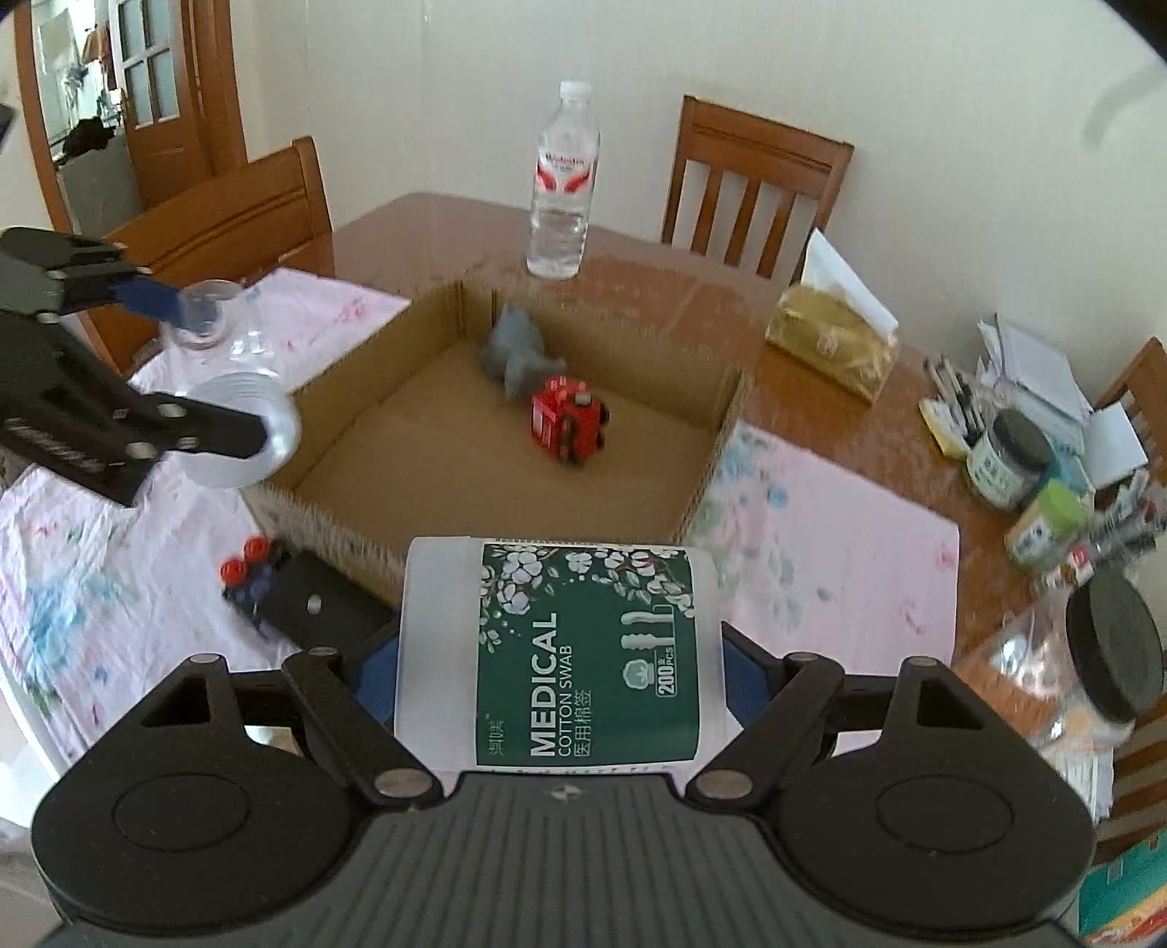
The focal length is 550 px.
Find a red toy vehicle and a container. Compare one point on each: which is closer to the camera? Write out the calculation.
Red toy vehicle: pixel (569, 419), depth ≈ 33.7 cm
Container: pixel (545, 656), depth ≈ 11.5 cm
Compare the depths: 11.5 < 33.7
Answer: container
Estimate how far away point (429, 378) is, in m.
0.416
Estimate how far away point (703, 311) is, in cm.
54.4
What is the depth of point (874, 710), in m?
0.080
